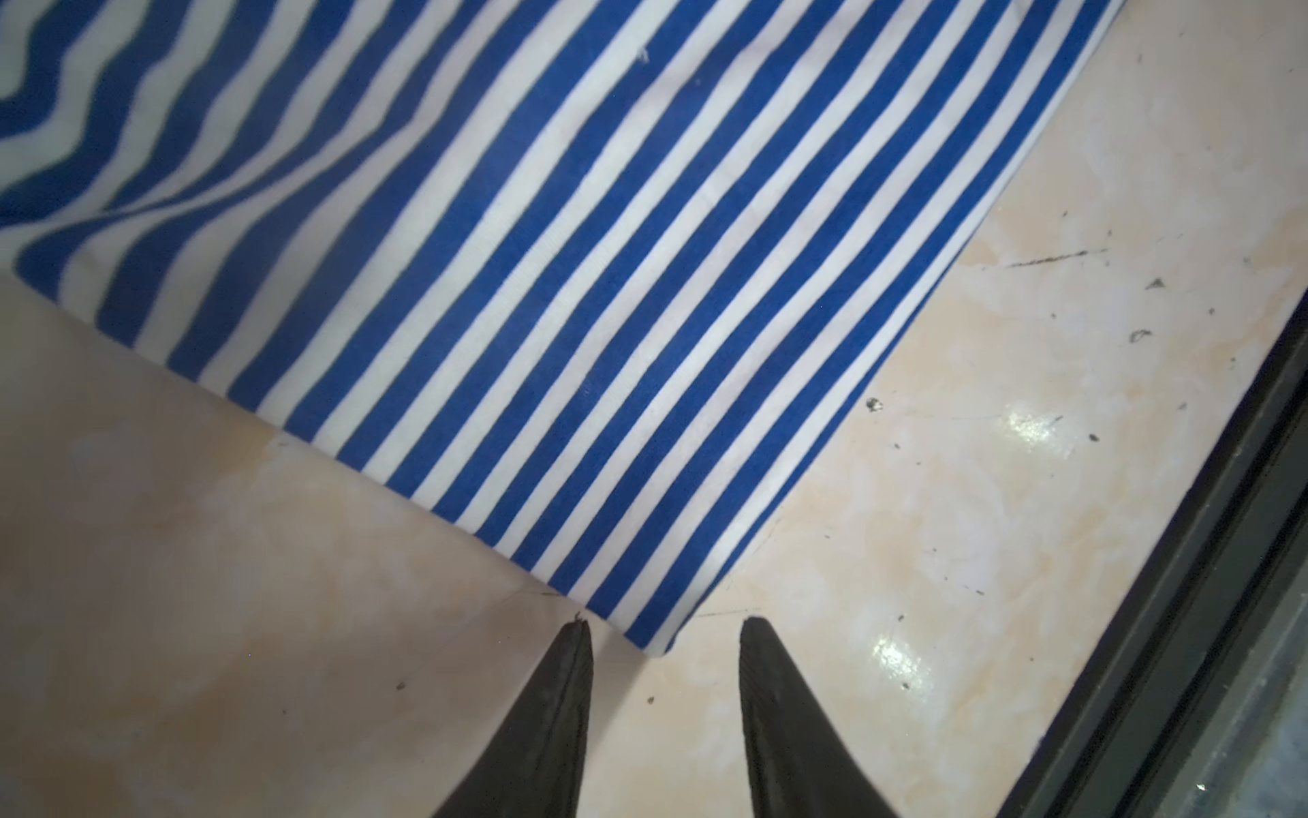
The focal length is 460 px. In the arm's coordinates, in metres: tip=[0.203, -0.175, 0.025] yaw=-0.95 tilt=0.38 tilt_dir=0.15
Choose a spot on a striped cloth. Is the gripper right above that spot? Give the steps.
Striped cloth: pixel (556, 251)
Spot straight below the gripper: (641, 608)
Offset right in the image ≈ -0.018 m
Offset up in the image ≈ 0.078 m
Image right, in the arm's axes = (cos(yaw), sin(yaw)) = (cos(-0.95), sin(-0.95)) = (0.582, -0.813)
Image up, in the arm's axes = (-sin(yaw), cos(yaw)) = (0.813, 0.582)
Move = offset right · image right + offset up · image up = -0.018 · (0.582, -0.813) + 0.078 · (0.813, 0.582) = (0.053, 0.060) m
Target = tip + move = (0.203, -0.175) + (0.053, 0.060) = (0.256, -0.115) m
Length of the move = √(0.053² + 0.060²) = 0.080 m
Lined up (within 0.02 m)? 0.080 ≥ 0.02, so no
